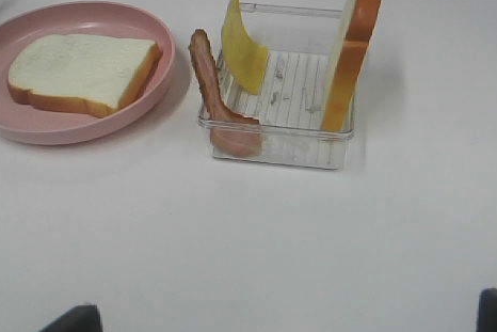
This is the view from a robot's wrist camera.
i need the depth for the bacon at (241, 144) 46.5 cm
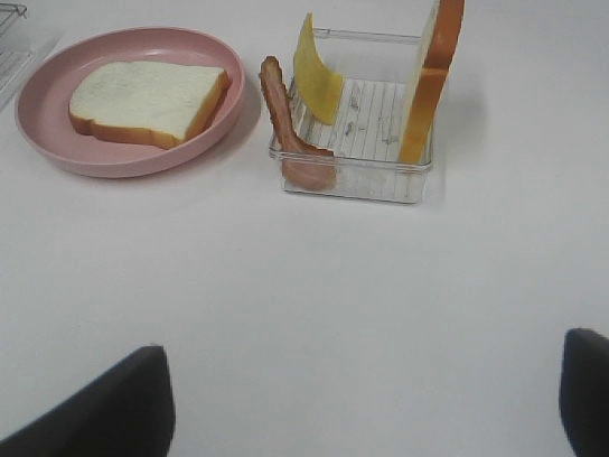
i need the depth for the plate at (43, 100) 53.4 cm
